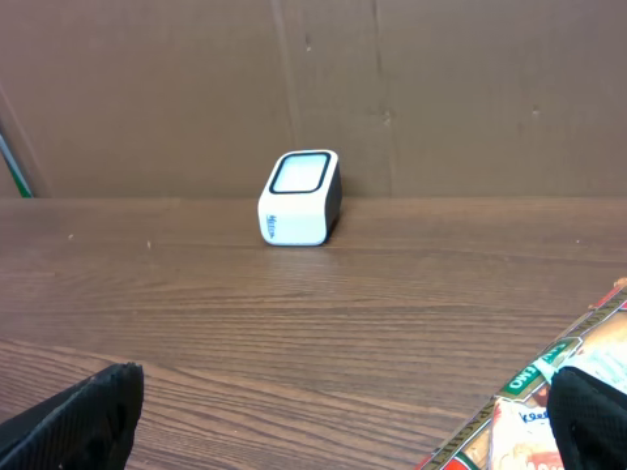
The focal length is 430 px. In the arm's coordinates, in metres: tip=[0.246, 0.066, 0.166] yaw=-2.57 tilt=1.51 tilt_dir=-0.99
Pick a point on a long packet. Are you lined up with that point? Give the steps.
Long packet: pixel (502, 441)
Where the gripper would land, going straight down: below the image
Offset right in the image ~ 0.061 m
Offset up in the image ~ 0.064 m
Image right, in the arm's axes = (cos(yaw), sin(yaw)) = (cos(-2.57), sin(-2.57)) = (-0.841, -0.541)
Image up, in the arm's axes = (-sin(yaw), cos(yaw)) = (0.541, -0.841)
Move = offset right * image right + offset up * image up = 0.061 * (-0.841, -0.541) + 0.064 * (0.541, -0.841) = (-0.017, -0.087) m
Target = tip + move = (0.246, 0.066) + (-0.017, -0.087) = (0.229, -0.021) m
Length of the move = sqrt((-0.017)**2 + (-0.087)**2) = 0.089 m
Lined up (within 0.02 m)? 0.089 >= 0.02, so no
